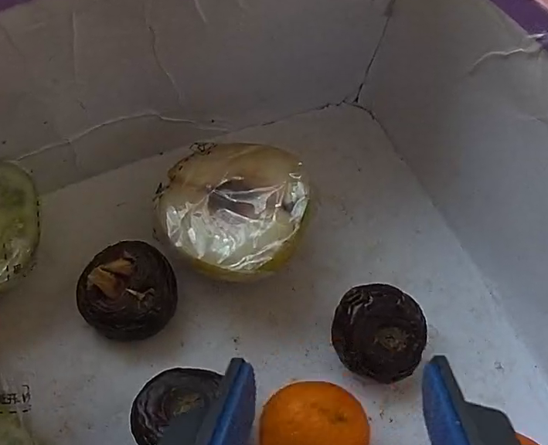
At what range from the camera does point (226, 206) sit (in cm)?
18.5

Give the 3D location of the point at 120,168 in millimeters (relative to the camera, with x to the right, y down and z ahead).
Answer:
(-77, -28, 229)

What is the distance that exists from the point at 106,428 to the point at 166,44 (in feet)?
0.507

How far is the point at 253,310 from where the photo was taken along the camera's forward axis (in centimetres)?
19.6

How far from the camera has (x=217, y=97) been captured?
0.734 ft

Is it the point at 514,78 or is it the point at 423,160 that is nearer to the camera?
the point at 514,78

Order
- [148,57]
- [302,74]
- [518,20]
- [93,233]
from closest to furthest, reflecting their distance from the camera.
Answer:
[518,20] < [148,57] < [93,233] < [302,74]

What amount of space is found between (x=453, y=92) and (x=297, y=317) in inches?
4.86

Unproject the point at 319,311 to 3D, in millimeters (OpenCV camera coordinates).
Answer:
(19, 38, 198)

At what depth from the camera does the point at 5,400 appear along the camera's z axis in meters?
0.165

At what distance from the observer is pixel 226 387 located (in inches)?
4.16

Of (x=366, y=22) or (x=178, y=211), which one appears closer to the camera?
(x=178, y=211)

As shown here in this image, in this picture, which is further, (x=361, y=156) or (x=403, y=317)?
(x=361, y=156)

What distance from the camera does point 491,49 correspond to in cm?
17.5

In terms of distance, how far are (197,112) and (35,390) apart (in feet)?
0.478

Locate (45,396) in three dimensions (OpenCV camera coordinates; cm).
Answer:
(-9.5, 6.8, 16.9)

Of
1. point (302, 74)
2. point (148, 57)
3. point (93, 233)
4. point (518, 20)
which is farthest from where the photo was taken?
point (302, 74)

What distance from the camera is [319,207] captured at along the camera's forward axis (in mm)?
227

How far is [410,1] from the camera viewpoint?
0.198m

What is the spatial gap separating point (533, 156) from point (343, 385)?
12.3cm

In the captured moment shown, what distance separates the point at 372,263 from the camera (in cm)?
21.3

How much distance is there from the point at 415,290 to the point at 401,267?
0.042 feet

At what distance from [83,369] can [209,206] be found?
0.277ft
